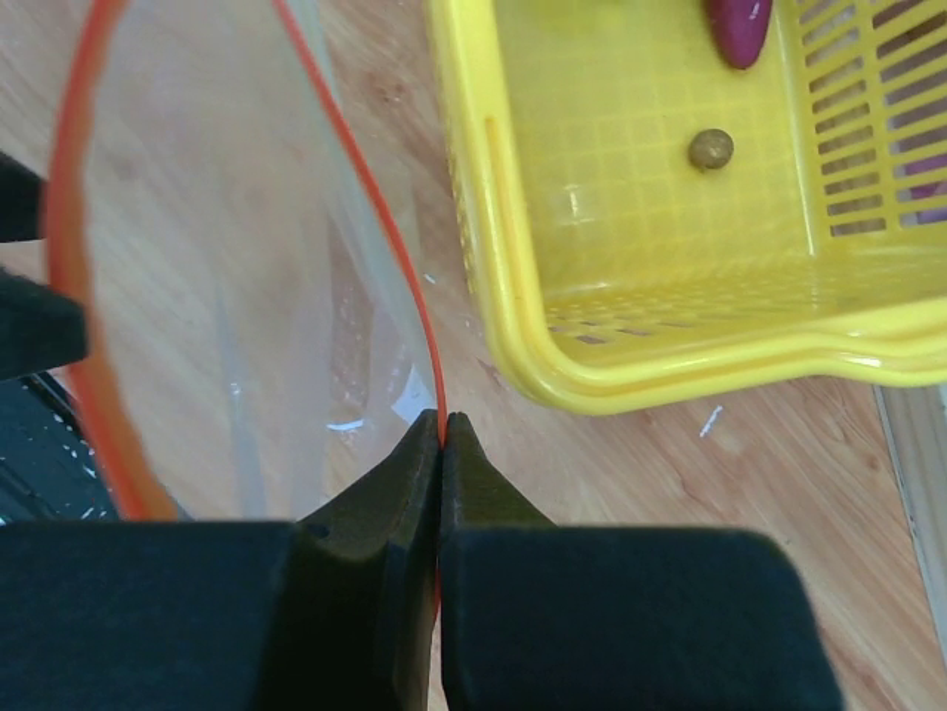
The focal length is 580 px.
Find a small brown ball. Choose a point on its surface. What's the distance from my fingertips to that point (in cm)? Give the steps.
Where the fingertips would meet: pixel (444, 427), depth ≈ 14.9 cm
Small brown ball: pixel (712, 147), depth ≈ 37.2 cm
Ahead = object depth - fingertip depth = 37.2 - 14.9 = 22.3 cm
Right of the fingertips ≈ 16.5 cm
Down from the fingertips ≈ -15.3 cm
Total distance = sqrt(ahead^2 + right^2 + down^2) = sqrt(22.3^2 + 16.5^2 + (-15.3)^2) = 31.7 cm
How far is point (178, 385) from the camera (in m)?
0.354
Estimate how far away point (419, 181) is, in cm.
37.5
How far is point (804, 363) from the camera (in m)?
0.149
